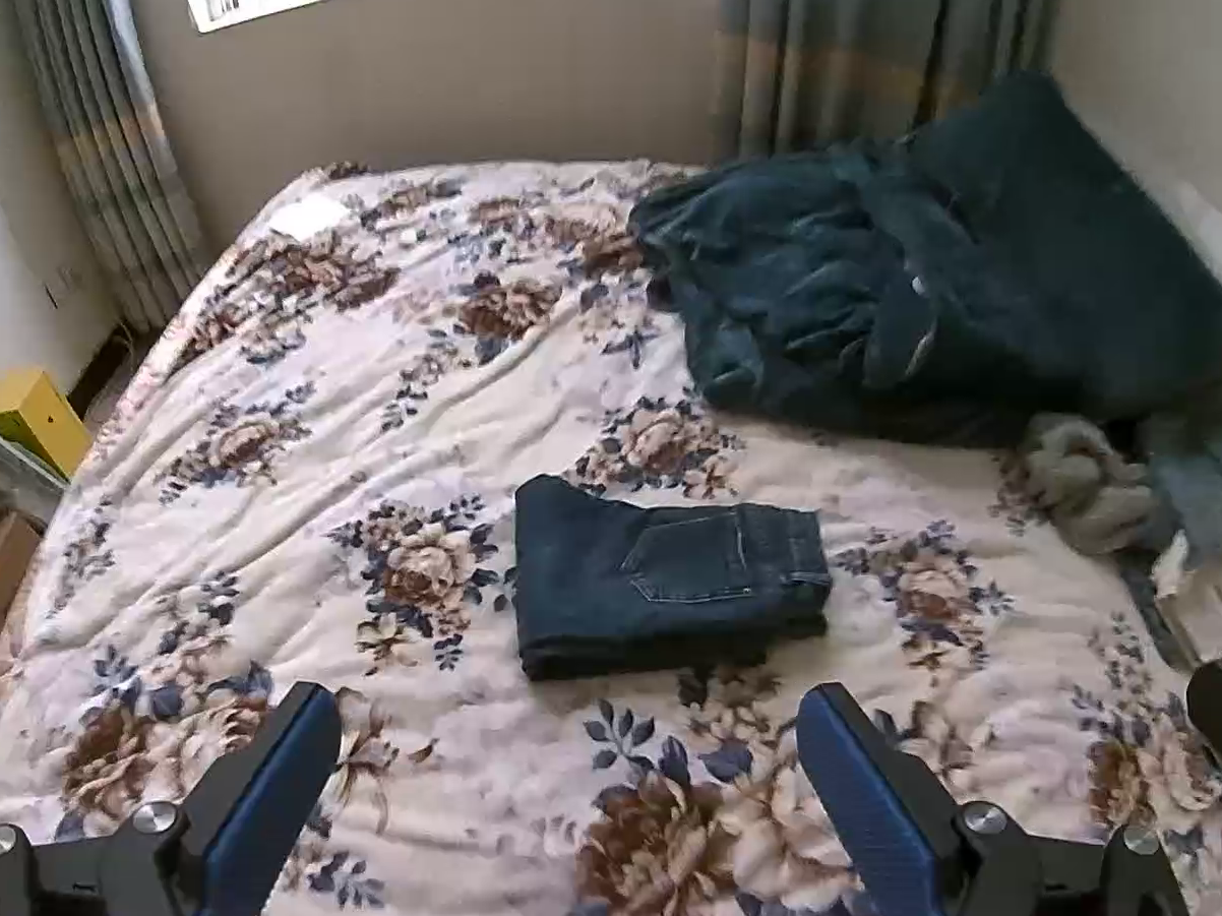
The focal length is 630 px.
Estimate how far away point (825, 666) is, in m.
0.560
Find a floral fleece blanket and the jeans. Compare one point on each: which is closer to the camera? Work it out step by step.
Floral fleece blanket: pixel (551, 911), depth ≈ 42.8 cm
Jeans: pixel (619, 585), depth ≈ 57.4 cm
Compare the depths: 42.8 < 57.4
Closer to the camera: floral fleece blanket
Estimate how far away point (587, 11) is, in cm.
108.7
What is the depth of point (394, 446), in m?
0.725
